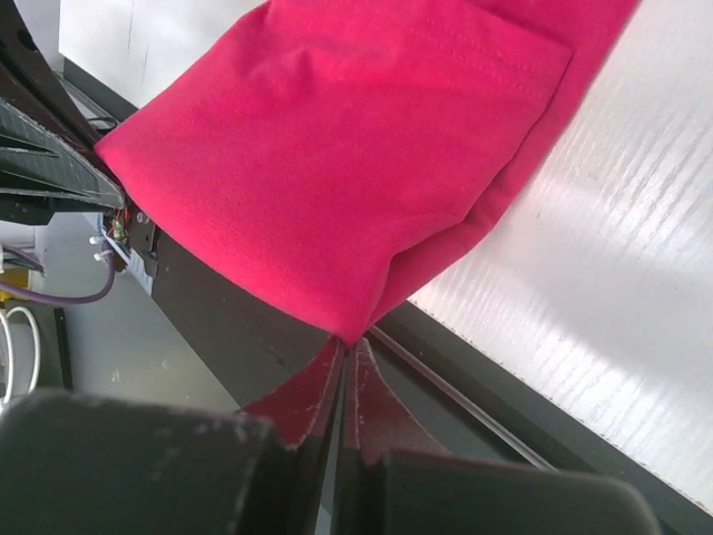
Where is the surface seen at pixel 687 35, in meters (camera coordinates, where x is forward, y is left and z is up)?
(0.162, -0.123, 0.093)

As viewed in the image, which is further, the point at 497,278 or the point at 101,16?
the point at 101,16

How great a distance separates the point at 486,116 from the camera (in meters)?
0.207

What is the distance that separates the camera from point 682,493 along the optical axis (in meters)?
0.197

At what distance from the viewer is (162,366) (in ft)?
1.484

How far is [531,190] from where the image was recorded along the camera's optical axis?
0.206 metres

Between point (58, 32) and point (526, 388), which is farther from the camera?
point (58, 32)

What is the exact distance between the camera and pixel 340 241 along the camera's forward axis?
177 mm

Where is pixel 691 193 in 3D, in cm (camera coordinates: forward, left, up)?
(17.1, -13.1, 3.5)

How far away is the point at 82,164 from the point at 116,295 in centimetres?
31.5

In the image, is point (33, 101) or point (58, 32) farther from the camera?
point (58, 32)

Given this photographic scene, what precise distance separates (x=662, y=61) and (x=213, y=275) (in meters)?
0.318

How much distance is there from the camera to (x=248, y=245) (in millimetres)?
180

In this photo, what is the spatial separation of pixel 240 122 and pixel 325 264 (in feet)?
0.306

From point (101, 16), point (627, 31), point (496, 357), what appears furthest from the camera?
point (101, 16)

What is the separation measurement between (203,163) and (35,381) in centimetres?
59.5

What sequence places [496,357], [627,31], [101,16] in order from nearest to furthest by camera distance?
[627,31], [496,357], [101,16]

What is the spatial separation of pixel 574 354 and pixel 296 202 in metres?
0.150

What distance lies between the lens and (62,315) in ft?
1.961

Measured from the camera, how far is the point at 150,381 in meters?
0.474

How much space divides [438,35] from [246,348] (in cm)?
26.1

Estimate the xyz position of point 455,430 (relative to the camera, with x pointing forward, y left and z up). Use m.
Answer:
(0.255, -0.055, -0.087)

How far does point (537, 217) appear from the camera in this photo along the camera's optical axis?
8.16 inches
